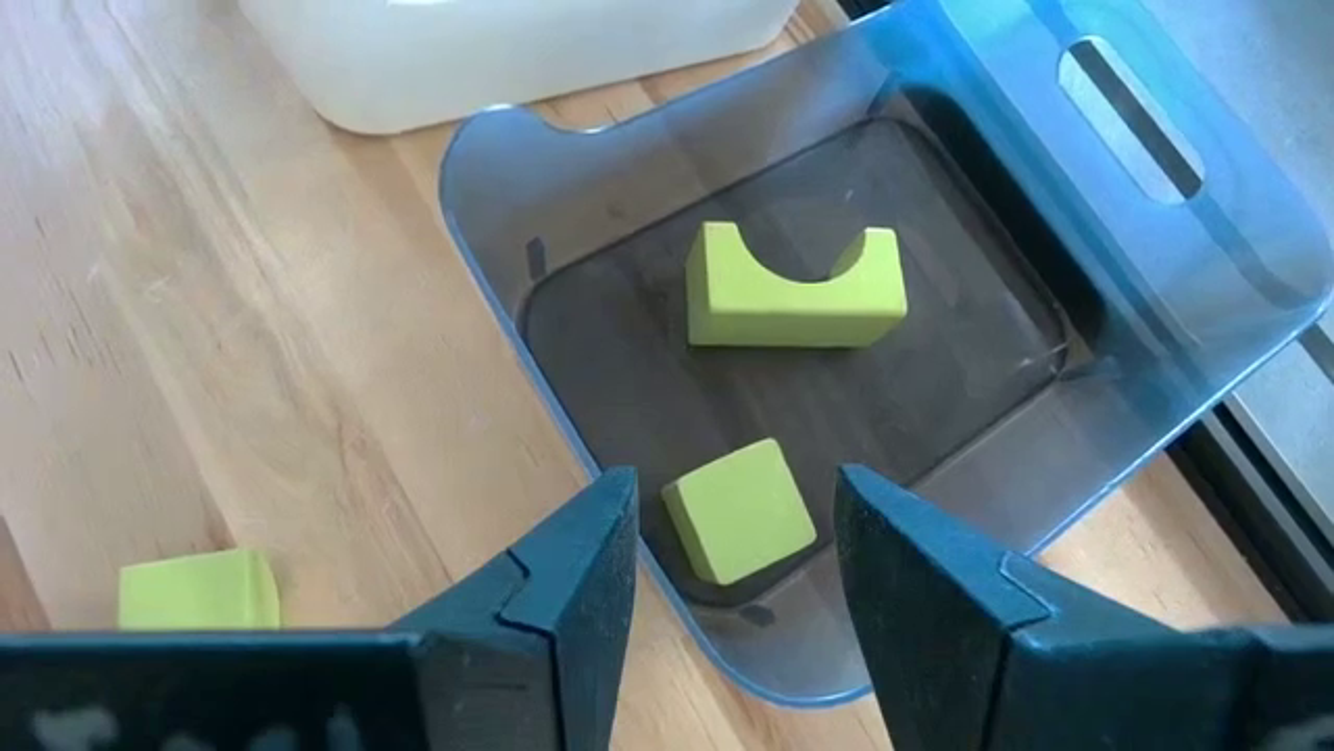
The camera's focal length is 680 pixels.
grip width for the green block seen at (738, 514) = 3.4 cm
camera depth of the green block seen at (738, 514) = 17.8 cm
